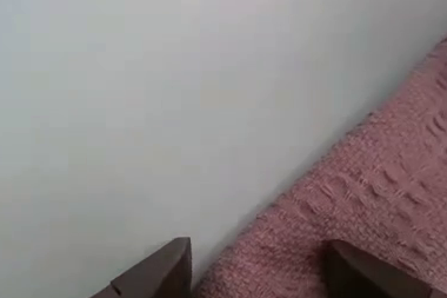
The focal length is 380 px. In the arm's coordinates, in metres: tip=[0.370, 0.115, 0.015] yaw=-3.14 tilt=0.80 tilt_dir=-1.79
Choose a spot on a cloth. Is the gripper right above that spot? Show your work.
Cloth: at (289, 289)
Spot straight below the gripper: (249, 259)
Gap right in the image ~ 0.012 m
Gap up in the image ~ -0.009 m
Image right, in the arm's axes = (cos(yaw), sin(yaw)) = (cos(-3.14), sin(-3.14)) = (-1.000, -0.002)
Image up, in the arm's axes = (-sin(yaw), cos(yaw)) = (0.002, -1.000)
Move = gap right * image right + gap up * image up = 0.012 * (-1.000, -0.002) + (-0.009) * (0.002, -1.000) = (-0.012, 0.009) m
Target = tip + move = (0.370, 0.115) + (-0.012, 0.009) = (0.358, 0.124) m
Length of the move = sqrt((-0.012)**2 + 0.009**2) = 0.015 m
Lined up (within 0.02 m)? 0.015 < 0.02, so yes
